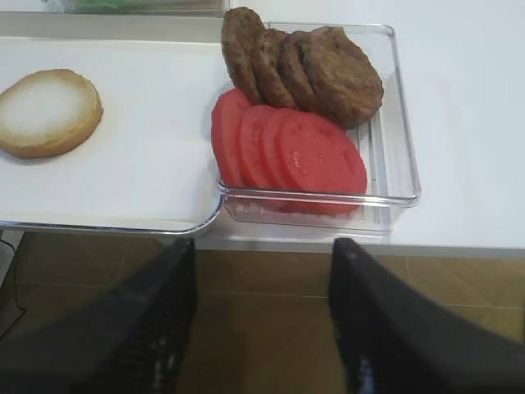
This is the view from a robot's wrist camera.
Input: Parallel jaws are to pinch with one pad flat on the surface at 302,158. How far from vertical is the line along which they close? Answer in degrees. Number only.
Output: 29
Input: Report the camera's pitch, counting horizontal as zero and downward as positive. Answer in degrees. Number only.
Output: 57
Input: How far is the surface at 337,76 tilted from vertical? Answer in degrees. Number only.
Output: 48
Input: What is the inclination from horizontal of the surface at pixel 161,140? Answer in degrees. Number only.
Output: 3
